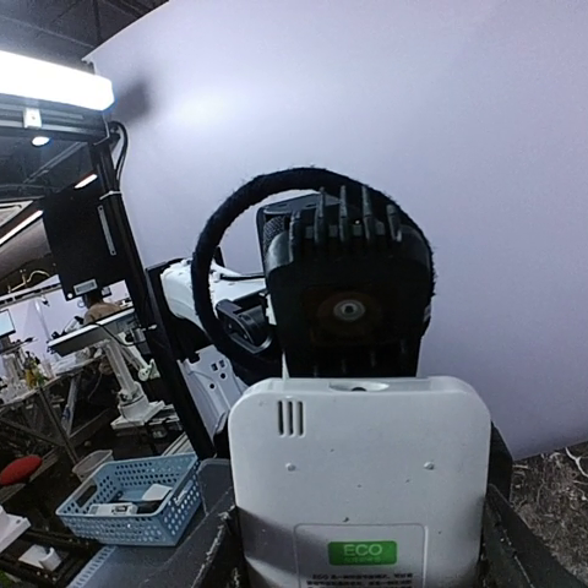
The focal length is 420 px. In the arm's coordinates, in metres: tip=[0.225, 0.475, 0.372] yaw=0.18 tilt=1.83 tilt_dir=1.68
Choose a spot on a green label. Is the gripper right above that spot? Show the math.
Green label: pixel (360, 551)
Going straight down, the gripper lands at: (359, 508)
Error right in the image: about -0.001 m
Error up in the image: about -0.010 m
Image right, in the arm's axes = (cos(yaw), sin(yaw)) = (cos(0.18), sin(0.18)) = (0.984, 0.179)
Image up, in the arm's axes = (-sin(yaw), cos(yaw)) = (-0.179, 0.984)
Move = error right * image right + error up * image up = -0.001 * (0.984, 0.179) + (-0.010) * (-0.179, 0.984) = (0.001, -0.010) m
Goal = tip + move = (0.225, 0.475) + (0.001, -0.010) = (0.226, 0.465) m
Distance to move = sqrt(0.001^2 + (-0.010)^2) = 0.010 m
Lined up (within 0.02 m)? 0.010 < 0.02, so yes
